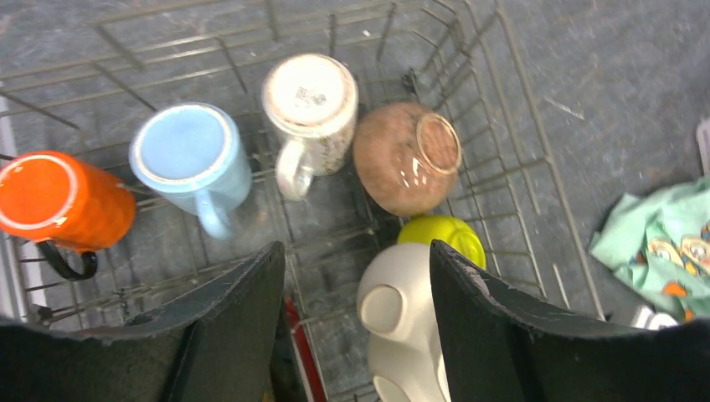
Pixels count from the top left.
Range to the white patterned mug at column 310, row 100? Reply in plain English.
In this image, the depth of the white patterned mug at column 310, row 100 is roughly 12.9in.
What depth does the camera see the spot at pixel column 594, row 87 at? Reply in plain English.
The spot at pixel column 594, row 87 has a depth from the camera of 21.2in.
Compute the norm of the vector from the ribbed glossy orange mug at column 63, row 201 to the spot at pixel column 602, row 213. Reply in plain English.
distance from the ribbed glossy orange mug at column 63, row 201 to the spot at pixel column 602, row 213 is roughly 25.7in
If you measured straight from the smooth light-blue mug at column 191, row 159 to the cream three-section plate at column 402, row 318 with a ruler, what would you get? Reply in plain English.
A string stretched from the smooth light-blue mug at column 191, row 159 to the cream three-section plate at column 402, row 318 would measure 9.7in.
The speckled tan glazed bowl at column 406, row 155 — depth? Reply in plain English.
The speckled tan glazed bowl at column 406, row 155 has a depth from the camera of 13.9in.
